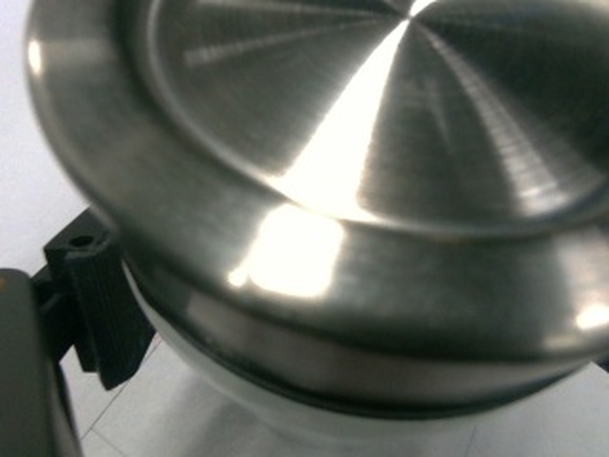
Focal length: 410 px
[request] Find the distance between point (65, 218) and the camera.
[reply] approximately 0.151 m
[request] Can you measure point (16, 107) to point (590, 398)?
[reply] approximately 0.237 m
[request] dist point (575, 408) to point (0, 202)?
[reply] approximately 0.203 m
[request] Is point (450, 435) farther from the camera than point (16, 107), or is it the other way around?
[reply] point (16, 107)
